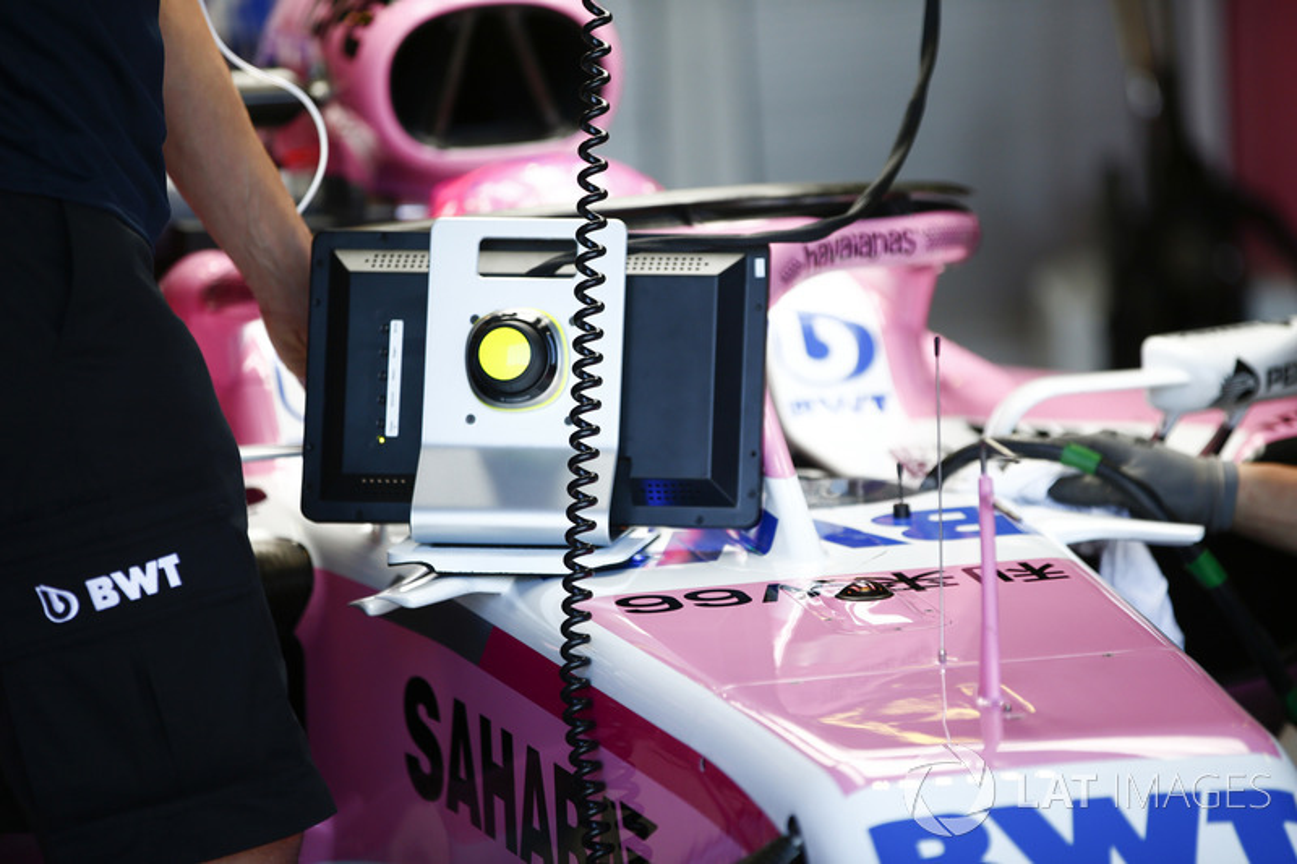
Quick sanity check: the bwt logo at <112, 589> more than 10ft out from the camera?
(A) No
(B) Yes
A
How far is the white device housing from where the picture was taken?
(A) 5.8ft
(B) 1.3ft
(C) 0.6ft
(D) 2.7ft
A
Depth reading at the spot at pixel <245, 587>?
(A) 2.9ft
(B) 1.7ft
(C) 5.1ft
C
How distant is the white device housing at <524, 441> from the black glove at <1160, 475>?
(A) 2.4ft
(B) 14.4ft
(C) 4.3ft
(D) 7.9ft
A
